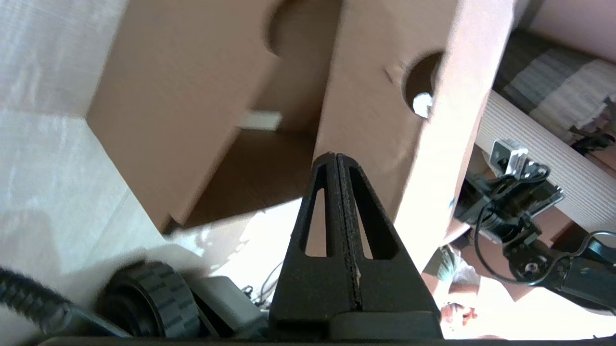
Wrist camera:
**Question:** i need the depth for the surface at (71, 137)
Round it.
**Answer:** approximately 10 inches

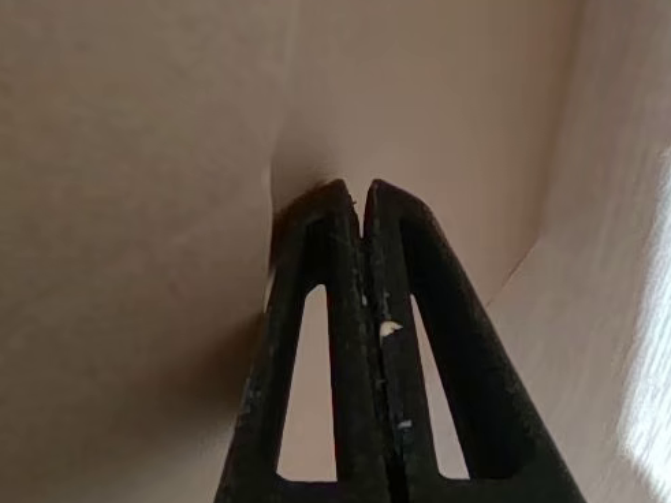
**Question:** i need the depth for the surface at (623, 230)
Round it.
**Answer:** approximately 9 inches

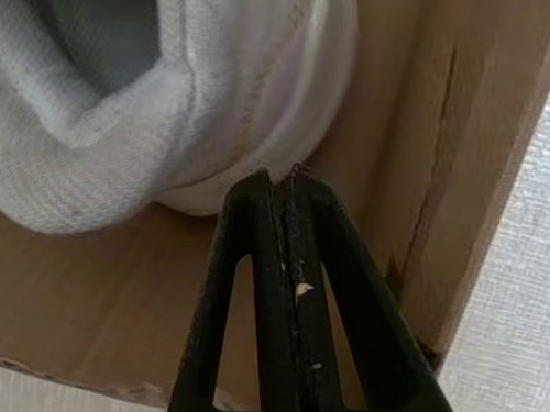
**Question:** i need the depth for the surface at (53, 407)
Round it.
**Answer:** approximately 12 inches

